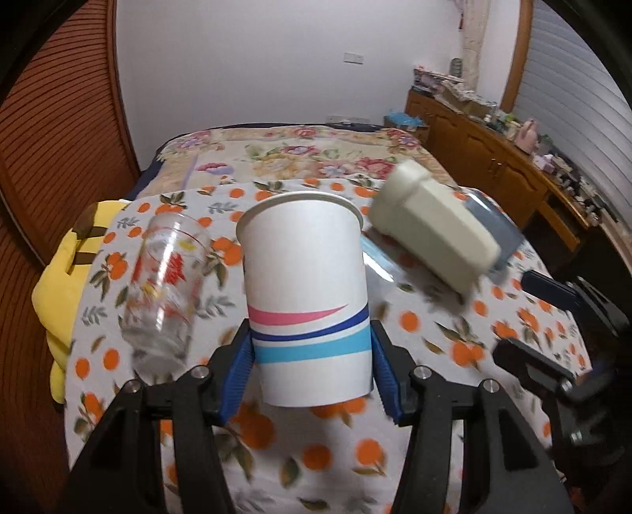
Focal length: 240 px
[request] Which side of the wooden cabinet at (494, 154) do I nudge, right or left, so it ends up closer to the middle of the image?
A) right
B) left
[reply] A)
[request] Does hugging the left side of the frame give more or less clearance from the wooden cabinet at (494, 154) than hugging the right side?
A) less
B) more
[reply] B)
